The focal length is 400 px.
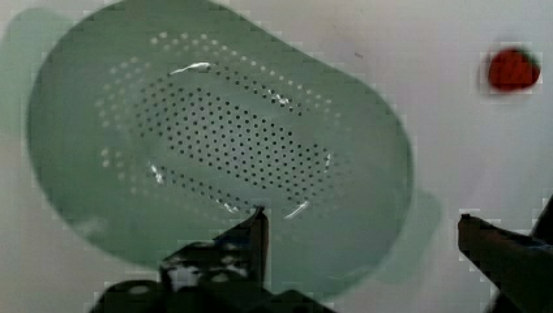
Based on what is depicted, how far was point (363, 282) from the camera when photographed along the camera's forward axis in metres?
0.319

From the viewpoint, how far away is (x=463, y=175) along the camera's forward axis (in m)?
0.315

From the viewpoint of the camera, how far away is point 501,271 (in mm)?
140

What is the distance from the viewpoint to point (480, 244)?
15.2 centimetres

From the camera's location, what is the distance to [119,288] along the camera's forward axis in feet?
0.320

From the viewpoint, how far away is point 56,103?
267 millimetres

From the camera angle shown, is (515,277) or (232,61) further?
(232,61)

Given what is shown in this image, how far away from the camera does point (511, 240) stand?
0.135 m

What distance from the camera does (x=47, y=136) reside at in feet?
0.891

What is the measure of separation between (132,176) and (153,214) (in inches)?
1.19

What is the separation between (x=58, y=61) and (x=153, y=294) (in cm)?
22.0

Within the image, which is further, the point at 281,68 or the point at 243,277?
the point at 281,68

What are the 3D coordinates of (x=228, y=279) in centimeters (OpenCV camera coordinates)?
(-1.3, 3.2, 10.1)

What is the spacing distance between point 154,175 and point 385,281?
195 mm

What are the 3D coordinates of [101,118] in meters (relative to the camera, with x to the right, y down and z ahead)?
(-0.123, -0.023, 0.274)

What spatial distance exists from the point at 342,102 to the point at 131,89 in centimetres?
14.7

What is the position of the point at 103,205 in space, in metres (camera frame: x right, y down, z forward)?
(-0.125, 0.037, 0.283)

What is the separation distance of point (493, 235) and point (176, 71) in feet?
0.721

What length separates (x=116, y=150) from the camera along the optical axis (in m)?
0.278

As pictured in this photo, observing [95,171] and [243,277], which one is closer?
[243,277]

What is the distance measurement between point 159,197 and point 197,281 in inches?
7.57
